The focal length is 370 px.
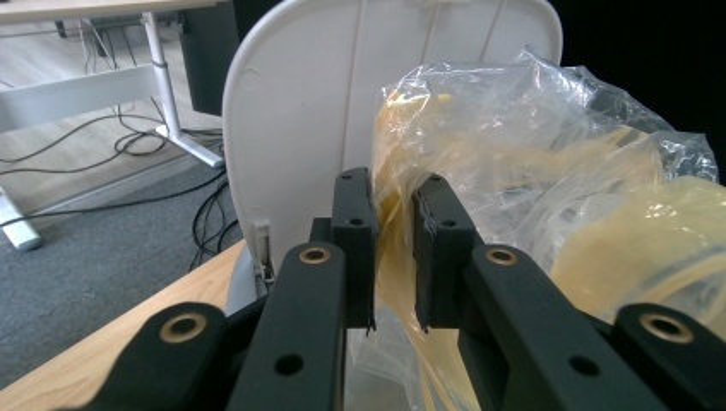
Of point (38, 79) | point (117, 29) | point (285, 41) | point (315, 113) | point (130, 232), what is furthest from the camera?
point (38, 79)

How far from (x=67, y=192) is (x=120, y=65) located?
0.744 m

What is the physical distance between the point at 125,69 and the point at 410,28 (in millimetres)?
1823

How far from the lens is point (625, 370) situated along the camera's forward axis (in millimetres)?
49

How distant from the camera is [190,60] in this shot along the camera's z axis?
5.761 feet

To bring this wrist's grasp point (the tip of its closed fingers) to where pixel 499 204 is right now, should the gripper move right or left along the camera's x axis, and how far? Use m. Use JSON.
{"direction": "right", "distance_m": 0.046}

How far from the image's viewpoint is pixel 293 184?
0.163 m

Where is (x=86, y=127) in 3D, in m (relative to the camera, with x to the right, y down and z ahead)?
(-1.414, -0.397, 1.891)

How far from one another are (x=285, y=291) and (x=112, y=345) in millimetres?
435

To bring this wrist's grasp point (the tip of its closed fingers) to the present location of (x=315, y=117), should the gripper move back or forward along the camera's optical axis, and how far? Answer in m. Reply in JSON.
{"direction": "forward", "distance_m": 0.037}

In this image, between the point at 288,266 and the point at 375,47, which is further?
the point at 375,47

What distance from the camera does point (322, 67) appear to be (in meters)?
0.138

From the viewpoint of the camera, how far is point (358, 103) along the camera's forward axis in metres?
0.155

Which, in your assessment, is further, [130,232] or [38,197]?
[38,197]

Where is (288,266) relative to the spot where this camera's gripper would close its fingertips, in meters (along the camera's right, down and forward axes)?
(-0.025, 0.005, -0.040)

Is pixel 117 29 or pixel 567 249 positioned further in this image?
pixel 117 29

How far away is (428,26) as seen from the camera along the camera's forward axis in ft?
0.480

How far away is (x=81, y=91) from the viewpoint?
4.839 ft

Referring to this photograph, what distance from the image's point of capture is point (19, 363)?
0.941 metres

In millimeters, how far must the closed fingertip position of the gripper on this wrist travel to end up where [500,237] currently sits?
57

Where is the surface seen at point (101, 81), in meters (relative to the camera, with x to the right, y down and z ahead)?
(-1.067, -0.508, 1.511)

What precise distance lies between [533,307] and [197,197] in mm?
1649

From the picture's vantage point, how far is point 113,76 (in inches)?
60.63

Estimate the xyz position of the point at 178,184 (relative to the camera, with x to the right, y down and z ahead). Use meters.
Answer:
(-0.790, -0.089, 1.602)

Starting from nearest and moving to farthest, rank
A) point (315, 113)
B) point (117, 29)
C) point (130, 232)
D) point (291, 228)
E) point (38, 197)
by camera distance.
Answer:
1. point (315, 113)
2. point (291, 228)
3. point (130, 232)
4. point (38, 197)
5. point (117, 29)

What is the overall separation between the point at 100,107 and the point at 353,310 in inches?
74.08

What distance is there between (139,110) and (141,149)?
1.314ft
